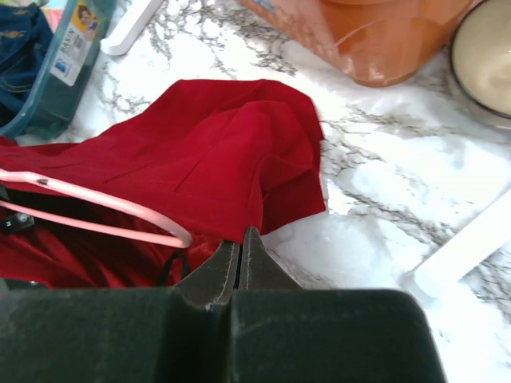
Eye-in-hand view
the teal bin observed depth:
18.8in
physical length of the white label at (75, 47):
3.3in
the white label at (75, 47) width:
1.7in
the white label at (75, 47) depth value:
19.2in
